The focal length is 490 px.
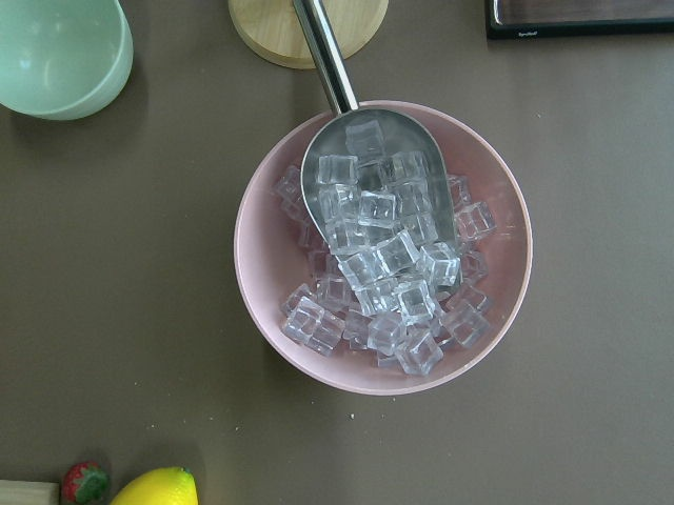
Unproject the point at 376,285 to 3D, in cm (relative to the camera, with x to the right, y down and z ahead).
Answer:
(2.6, 2.4, 33.1)

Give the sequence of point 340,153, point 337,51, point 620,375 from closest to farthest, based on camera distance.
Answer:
point 337,51 < point 340,153 < point 620,375

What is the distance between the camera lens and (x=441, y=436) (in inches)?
15.60

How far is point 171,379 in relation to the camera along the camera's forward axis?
1.376 ft

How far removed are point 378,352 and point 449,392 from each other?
3.42 inches

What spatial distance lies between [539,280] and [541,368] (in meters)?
0.072

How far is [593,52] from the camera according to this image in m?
0.429

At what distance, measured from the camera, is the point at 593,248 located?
40.7 cm

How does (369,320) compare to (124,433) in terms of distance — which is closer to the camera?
(369,320)

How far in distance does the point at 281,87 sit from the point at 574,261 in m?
0.298

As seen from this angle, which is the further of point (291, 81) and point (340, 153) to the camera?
point (291, 81)

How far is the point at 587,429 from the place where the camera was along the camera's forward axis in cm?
38.9

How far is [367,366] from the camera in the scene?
35.8 cm

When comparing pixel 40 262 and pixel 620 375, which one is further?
pixel 40 262

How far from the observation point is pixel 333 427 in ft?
1.324

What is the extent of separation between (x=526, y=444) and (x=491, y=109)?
0.929 feet

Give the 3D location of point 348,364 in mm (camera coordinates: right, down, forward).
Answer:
(7, 83, 357)

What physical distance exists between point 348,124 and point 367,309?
0.127 meters

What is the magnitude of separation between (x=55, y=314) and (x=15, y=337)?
4.2cm

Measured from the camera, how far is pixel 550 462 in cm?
38.7

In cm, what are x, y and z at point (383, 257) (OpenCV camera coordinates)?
(3.1, 0.4, 32.9)

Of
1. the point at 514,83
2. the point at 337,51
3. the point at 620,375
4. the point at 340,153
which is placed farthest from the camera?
the point at 514,83

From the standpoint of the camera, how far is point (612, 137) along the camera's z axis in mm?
418
